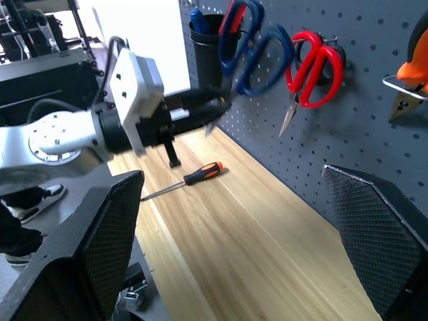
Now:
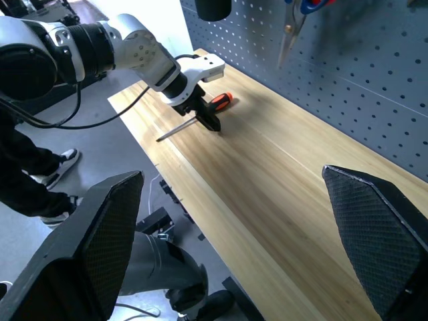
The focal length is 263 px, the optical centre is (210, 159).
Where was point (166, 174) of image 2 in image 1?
[142, 239]
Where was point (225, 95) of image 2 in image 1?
[215, 164]
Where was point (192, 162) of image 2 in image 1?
[171, 230]
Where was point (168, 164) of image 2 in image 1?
[147, 228]
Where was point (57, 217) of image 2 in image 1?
[24, 257]
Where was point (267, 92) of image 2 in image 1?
[258, 167]
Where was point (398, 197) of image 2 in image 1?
on the gripper
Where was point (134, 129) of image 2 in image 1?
hidden
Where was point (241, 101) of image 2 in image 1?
[230, 171]
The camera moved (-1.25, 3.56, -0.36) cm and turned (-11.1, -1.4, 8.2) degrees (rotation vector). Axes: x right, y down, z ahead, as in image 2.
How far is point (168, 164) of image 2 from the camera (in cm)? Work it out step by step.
Same point in image 1: (147, 228)
Lens distortion: small
Without the rotation = (147, 228) rotated by (11.1, 1.4, -8.2) degrees = (162, 183)
Disparity in y = 183 − 164 = 19 px
Pixels from centre = 183 − 159 = 24 px
Depth = (focal length × move down − pixels from centre × move ahead) / disparity = (263 × 3.56 − 24 × (-0.36)) / 19 = (936.28 − (-8.64)) / 19 = 944.92 / 19 = 49.7 cm
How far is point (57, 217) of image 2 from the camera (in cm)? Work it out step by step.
Same point in image 1: (24, 257)
Lens distortion: small
Without the rotation = (24, 257) rotated by (11.1, 1.4, -8.2) degrees = (55, 224)
Disparity in y = 224 − 217 = 7 px, too small to triangulate
Estimated depth ≈ 123.4 cm
